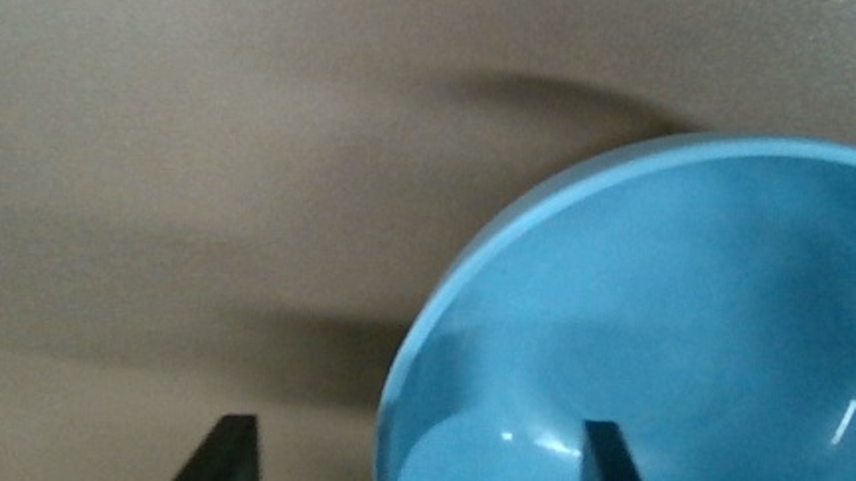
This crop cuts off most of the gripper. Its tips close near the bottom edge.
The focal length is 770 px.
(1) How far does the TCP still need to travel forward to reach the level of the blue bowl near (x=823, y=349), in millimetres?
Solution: 27 millimetres
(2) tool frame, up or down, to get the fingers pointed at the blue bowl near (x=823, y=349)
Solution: Up
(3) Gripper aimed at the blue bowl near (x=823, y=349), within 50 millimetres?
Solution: No
